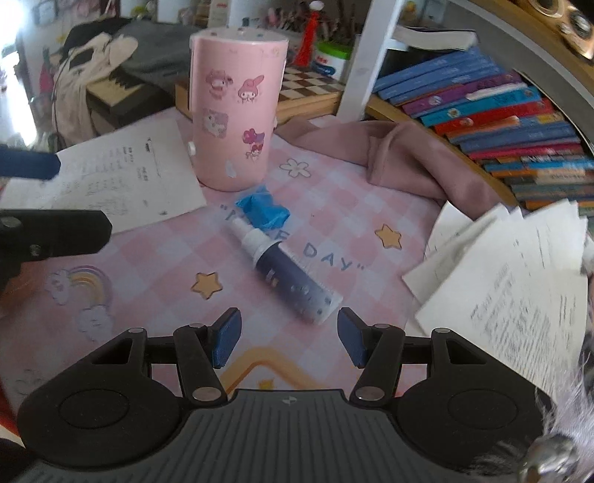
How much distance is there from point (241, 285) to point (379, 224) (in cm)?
17.6

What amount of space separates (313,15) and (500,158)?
0.426 m

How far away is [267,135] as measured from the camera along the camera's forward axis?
263 mm

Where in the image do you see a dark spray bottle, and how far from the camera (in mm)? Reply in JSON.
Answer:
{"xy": [289, 276], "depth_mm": 214}

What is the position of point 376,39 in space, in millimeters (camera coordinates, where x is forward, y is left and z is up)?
(322, -138, 321)

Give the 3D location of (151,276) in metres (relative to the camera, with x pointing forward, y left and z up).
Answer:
(0.223, 0.119, -0.026)

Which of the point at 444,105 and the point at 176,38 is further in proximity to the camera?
the point at 176,38

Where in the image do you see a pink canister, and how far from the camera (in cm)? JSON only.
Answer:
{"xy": [235, 112], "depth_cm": 21.9}

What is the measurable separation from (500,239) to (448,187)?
0.103 metres

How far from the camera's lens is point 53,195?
24.9 cm

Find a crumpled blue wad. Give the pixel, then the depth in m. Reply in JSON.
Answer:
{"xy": [261, 210], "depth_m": 0.259}

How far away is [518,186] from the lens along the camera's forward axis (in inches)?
14.53

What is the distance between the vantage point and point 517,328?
25.0cm

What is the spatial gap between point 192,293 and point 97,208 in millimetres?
156

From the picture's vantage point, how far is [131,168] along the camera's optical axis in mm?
295

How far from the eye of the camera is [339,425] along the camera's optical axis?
4.7cm

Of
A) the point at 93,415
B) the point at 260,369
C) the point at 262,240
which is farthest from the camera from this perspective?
the point at 262,240

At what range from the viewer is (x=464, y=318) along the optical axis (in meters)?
0.245

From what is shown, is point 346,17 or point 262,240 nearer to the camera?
point 262,240

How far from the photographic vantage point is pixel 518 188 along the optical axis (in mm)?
370
